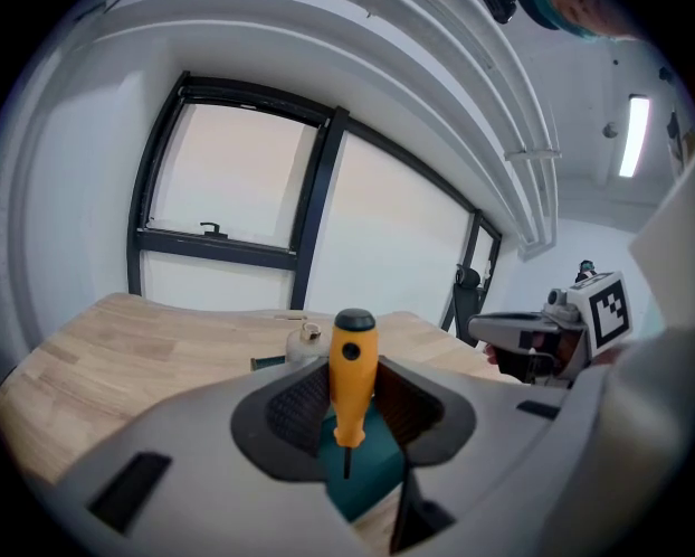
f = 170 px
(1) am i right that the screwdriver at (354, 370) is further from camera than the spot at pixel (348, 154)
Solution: no
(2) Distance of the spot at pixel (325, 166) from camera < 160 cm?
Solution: yes
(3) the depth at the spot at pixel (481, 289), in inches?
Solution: 75.3
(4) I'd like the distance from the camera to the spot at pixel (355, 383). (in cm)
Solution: 9.3
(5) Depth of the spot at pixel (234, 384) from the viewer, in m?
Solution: 0.062
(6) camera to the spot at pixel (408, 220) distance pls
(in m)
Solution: 1.114
